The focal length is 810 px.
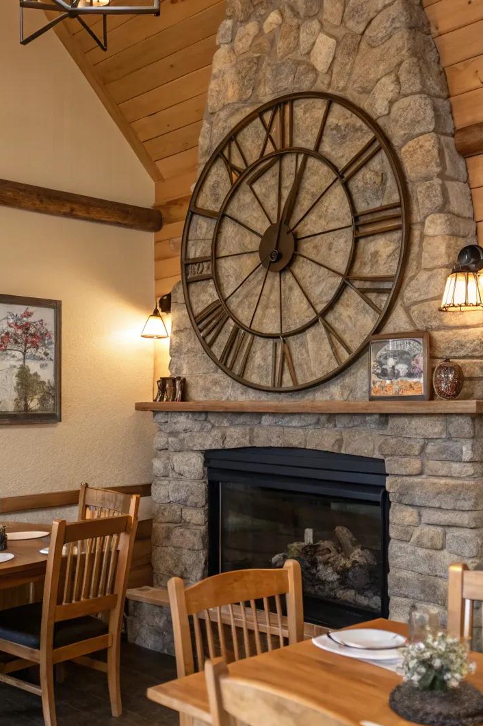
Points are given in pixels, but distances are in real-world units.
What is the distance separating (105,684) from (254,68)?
337 centimetres

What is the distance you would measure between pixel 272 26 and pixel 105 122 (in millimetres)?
1520

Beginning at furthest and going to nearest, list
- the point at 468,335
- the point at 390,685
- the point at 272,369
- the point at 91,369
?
1. the point at 91,369
2. the point at 272,369
3. the point at 468,335
4. the point at 390,685

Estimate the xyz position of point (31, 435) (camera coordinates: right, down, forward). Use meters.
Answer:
(-1.29, 0.45, 4.91)

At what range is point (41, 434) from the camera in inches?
195

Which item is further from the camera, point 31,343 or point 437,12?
point 31,343

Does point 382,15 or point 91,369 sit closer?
point 382,15

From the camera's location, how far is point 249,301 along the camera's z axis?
14.8 feet

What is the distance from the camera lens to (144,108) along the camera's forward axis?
17.7 ft

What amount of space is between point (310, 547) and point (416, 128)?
2.18m

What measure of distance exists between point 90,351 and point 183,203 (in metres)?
1.19

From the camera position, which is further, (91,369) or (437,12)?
(91,369)

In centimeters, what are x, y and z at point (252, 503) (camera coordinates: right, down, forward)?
(6, 80, 460)

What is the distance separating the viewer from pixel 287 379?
426cm

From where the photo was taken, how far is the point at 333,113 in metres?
4.10

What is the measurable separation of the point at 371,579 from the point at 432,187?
191cm

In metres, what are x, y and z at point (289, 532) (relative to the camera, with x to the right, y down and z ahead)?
(0.26, 0.93, 4.45)

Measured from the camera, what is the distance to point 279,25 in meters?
4.39

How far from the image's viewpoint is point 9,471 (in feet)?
15.7

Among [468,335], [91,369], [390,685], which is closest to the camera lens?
[390,685]

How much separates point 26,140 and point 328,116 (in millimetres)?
1991

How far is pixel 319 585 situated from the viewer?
4256 millimetres

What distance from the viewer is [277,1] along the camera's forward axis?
4406 mm
